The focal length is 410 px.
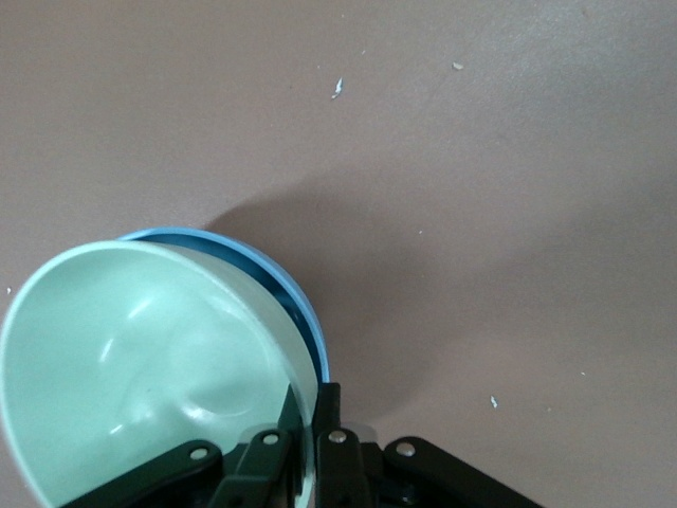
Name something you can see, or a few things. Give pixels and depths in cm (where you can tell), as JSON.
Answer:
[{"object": "green bowl", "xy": [139, 370], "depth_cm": 19.5}, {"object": "blue bowl", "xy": [278, 291]}]

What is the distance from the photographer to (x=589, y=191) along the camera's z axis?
19.7 cm

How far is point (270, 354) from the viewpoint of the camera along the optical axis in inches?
7.53

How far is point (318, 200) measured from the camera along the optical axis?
0.216 meters

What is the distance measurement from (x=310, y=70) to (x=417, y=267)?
0.114m

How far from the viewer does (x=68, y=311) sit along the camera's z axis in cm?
16.8

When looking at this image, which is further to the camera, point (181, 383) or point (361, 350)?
point (361, 350)

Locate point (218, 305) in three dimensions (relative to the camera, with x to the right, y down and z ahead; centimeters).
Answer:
(-5.7, 2.3, 19.1)

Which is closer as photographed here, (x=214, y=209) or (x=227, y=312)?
(x=227, y=312)

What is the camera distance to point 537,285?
0.209 m

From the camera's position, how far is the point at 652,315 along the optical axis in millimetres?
202

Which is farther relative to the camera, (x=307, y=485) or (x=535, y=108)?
(x=535, y=108)

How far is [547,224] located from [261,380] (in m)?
0.159

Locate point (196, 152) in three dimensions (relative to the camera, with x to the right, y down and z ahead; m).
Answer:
(-0.079, -0.056, 0.221)

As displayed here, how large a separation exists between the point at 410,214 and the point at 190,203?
4.74 inches

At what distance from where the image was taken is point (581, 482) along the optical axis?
22.0 cm

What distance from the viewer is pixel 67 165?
234 mm

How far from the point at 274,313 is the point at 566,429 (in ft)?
0.574
